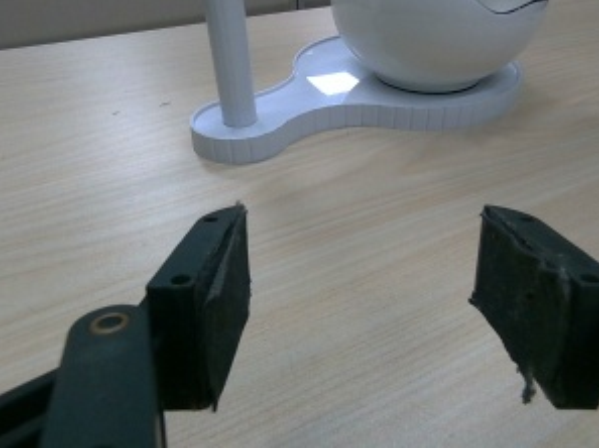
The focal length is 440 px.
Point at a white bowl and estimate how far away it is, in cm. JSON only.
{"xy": [436, 21], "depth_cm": 22.9}
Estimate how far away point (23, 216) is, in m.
0.199
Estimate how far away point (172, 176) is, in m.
0.228
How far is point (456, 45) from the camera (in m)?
0.237
